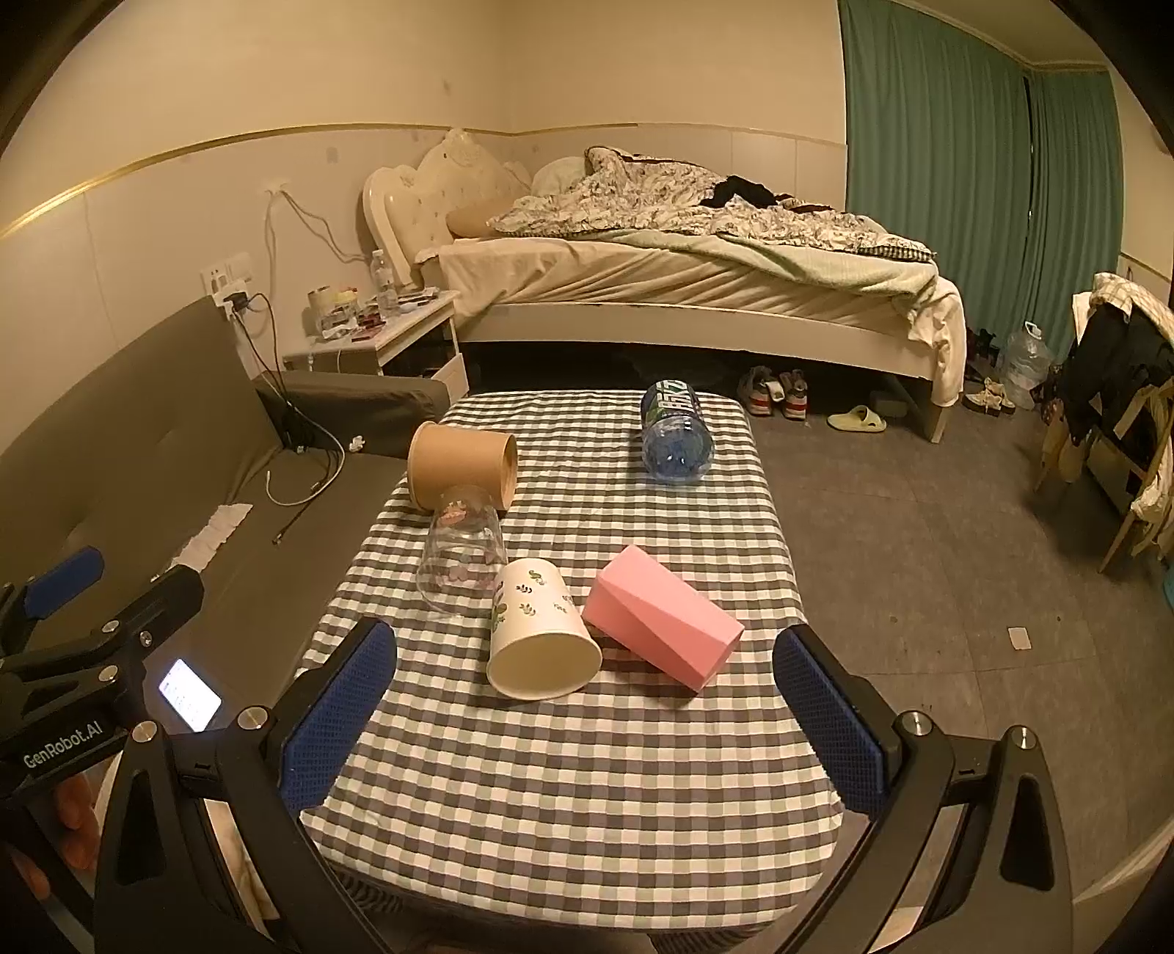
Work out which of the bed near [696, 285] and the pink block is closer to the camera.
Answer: The nearer one is the pink block.
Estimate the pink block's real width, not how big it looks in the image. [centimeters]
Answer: Close to 5.8 cm.
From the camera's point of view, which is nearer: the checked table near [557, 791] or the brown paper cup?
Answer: The checked table is nearer the lens.
